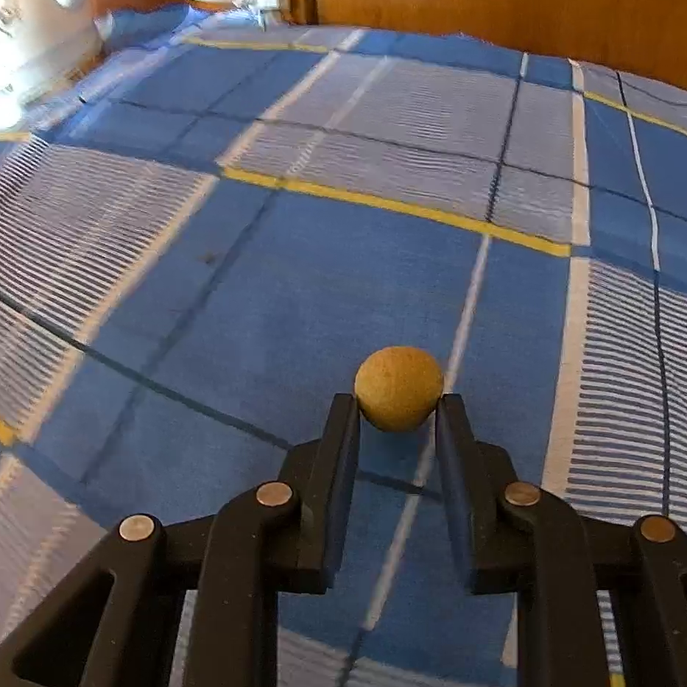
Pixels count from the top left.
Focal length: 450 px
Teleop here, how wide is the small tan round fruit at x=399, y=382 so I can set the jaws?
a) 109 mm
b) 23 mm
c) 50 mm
b
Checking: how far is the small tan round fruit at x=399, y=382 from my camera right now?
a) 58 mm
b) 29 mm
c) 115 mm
c
